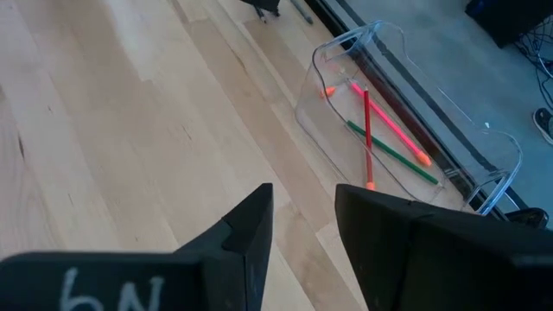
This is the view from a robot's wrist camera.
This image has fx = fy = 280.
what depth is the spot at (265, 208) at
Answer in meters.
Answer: 0.087 m
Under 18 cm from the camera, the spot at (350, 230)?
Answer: Yep
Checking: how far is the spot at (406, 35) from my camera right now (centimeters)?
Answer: 208.0 cm
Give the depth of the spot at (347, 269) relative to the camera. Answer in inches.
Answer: 13.3 in
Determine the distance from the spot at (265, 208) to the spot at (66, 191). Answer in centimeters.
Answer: 30.5 cm
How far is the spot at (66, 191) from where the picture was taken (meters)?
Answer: 0.297 m
